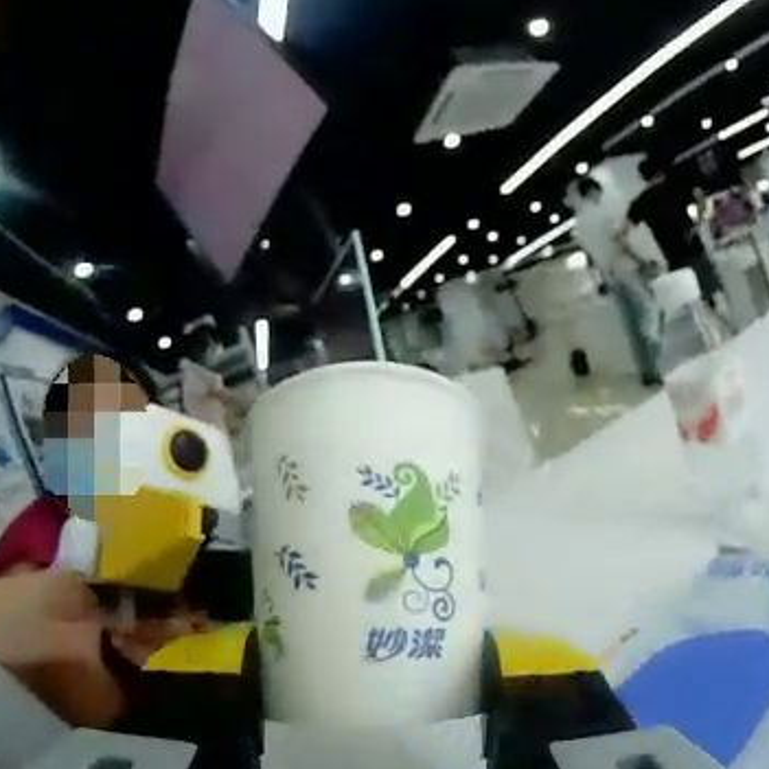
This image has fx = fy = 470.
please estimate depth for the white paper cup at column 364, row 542 About 3.5 inches
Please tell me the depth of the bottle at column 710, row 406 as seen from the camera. About 9.4 inches
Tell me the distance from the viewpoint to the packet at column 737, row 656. About 5.6 inches
